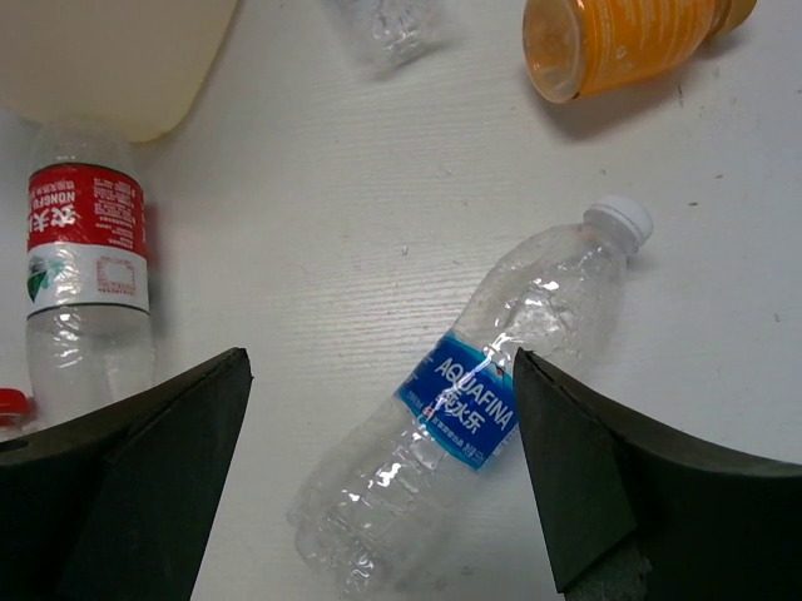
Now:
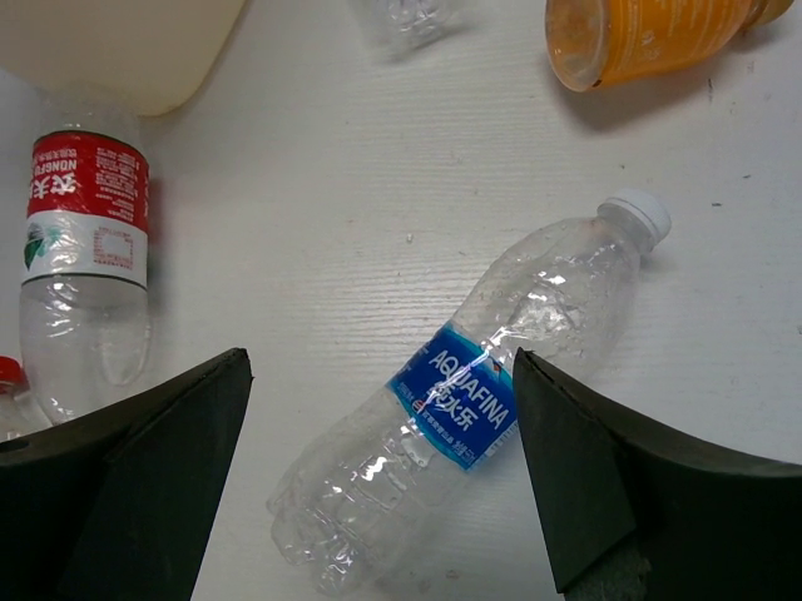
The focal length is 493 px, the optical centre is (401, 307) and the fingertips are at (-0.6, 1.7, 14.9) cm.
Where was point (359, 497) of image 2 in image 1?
[375, 503]
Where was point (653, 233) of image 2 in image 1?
[637, 236]
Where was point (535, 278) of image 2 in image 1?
[531, 285]
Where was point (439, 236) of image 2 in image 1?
[433, 246]
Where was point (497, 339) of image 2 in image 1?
[498, 345]
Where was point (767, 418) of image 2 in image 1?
[752, 404]
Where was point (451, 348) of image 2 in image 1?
[455, 356]
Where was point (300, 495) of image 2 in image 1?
[319, 505]
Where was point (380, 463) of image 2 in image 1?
[395, 469]
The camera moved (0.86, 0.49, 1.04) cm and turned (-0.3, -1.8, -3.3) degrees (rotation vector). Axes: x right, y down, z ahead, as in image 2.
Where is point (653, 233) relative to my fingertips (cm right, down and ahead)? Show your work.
Match in image 1: (637, 236)
Lens distortion: small
Without the rotation = (637, 236) rotated by (0.3, 1.8, 3.3) degrees = (660, 247)
Shift in y = 247 − 233 = 14 px
Pixels from centre = 247 − 307 = -60 px
Depth = (focal length × move down − pixels from centre × move ahead) / shift = (493 × 0.49 − (-60) × 1.04) / 14 = (241.57 − (-62.4)) / 14 = 303.97 / 14 = 21.7 cm
Right of the camera = (x − centre x) × depth / focal length = (653 − 401) × 21.7 / 493 = 11.1 cm
Down from the camera = (y − centre y) × depth / focal length = (233 − 307) × 21.7 / 493 = -3.3 cm
From the fingertips = (right, down, depth) − fingertips = (11.1, -3.3, 21.7) − (-0.6, 1.7, 14.9) = (11.7, -5.0, 6.8) cm
Between the fingers? no
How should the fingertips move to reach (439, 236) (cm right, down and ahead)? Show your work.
Match in image 1: (433, 246)
Lens distortion: small
Without the rotation = (433, 246) rotated by (0.3, 1.8, 3.3) degrees = (452, 246)
Shift in x = 452 − 439 = 13 px
Pixels from centre = 452 − 401 = 51 px
Depth = (focal length × move right − pixels from centre × move ahead) / shift = (493 × 0.86 − 51 × 1.04) / 13 = (423.98 − 53.04) / 13 = 370.94 / 13 = 28.5 cm
Right of the camera = (x − centre x) × depth / focal length = (439 − 401) × 28.5 / 493 = 2.2 cm
Down from the camera = (y − centre y) × depth / focal length = (236 − 307) × 28.5 / 493 = -4.1 cm
From the fingertips = (right, down, depth) − fingertips = (2.2, -4.1, 28.5) − (-0.6, 1.7, 14.9) = (2.8, -5.8, 13.6) cm
Between the fingers? no
